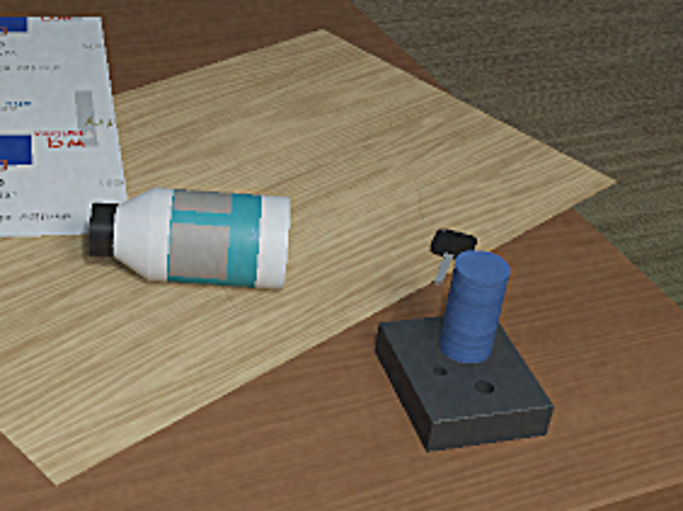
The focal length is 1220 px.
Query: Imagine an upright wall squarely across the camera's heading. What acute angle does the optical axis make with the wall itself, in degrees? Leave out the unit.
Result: 56
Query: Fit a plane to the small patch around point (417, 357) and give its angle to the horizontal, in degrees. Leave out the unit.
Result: 0
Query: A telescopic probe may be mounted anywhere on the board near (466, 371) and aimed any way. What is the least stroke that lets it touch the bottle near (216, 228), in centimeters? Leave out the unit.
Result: 5.8
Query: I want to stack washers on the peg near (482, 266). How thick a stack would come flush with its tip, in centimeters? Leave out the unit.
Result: 5.0
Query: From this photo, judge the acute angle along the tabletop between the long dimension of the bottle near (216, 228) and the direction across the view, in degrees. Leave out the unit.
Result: 2
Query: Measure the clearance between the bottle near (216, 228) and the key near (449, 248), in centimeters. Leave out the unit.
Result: 8.7
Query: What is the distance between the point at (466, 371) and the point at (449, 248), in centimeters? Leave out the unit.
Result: 13.2
